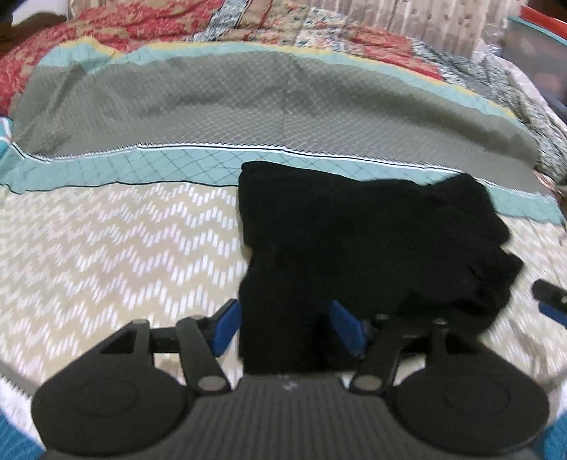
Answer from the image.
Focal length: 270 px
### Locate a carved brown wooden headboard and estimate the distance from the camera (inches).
I don't see any carved brown wooden headboard in this image.

### Please determine how far apart pixel column 455, row 255 and pixel column 169, row 189 are.
That's roughly 12.8 in.

### Give the pixel coordinates of the black pants.
column 354, row 226

